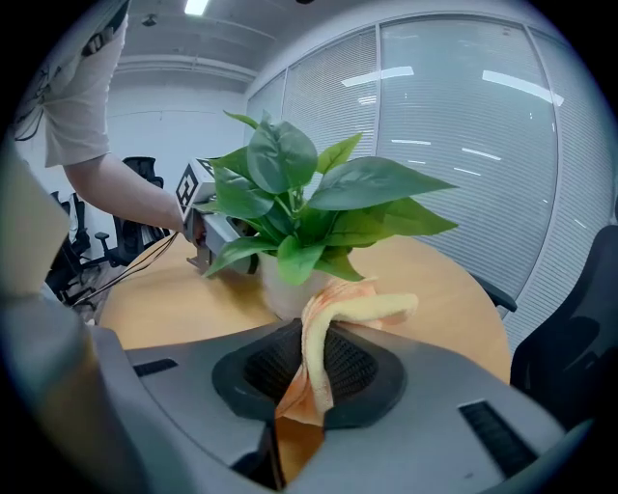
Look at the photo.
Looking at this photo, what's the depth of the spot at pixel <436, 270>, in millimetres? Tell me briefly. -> It's roughly 330 millimeters from the lens.
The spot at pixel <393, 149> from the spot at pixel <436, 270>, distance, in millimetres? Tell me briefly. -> 756 millimeters
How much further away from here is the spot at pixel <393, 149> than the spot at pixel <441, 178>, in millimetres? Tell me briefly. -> The spot at pixel <393, 149> is farther by 134 millimeters.
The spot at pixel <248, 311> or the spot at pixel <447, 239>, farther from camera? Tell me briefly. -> The spot at pixel <447, 239> is further away.
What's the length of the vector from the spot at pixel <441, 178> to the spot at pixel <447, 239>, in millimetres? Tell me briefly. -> Around 323 millimeters.
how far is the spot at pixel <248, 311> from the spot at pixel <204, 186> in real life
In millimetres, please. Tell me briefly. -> It's about 176 millimeters.
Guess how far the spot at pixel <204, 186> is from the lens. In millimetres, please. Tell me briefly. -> Somewhere near 149 millimeters.
